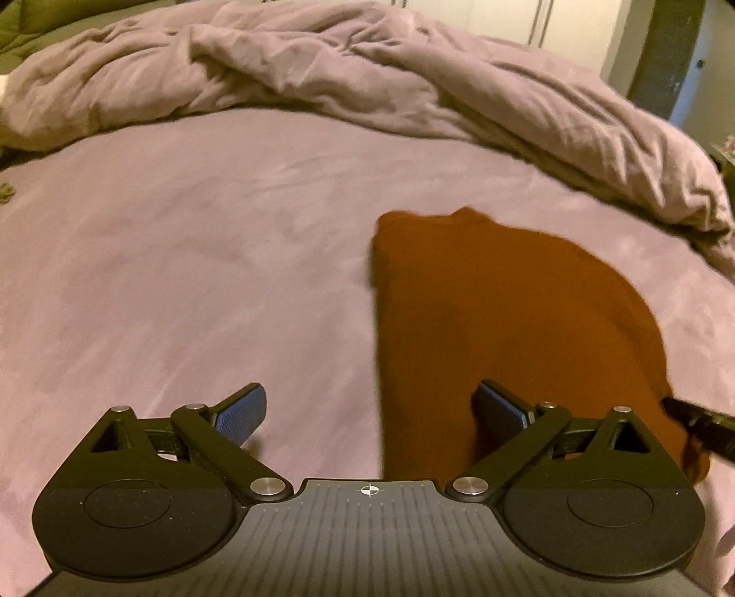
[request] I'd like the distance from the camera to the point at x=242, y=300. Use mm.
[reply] 240 mm
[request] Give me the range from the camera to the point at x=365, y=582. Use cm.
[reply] 3.9 cm
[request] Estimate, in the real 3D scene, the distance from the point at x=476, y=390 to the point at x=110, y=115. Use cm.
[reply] 70.4 cm
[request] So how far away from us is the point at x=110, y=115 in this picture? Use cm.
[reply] 42.6 cm
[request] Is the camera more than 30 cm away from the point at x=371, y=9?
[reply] yes
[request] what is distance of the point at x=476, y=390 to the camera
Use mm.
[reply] 145 mm
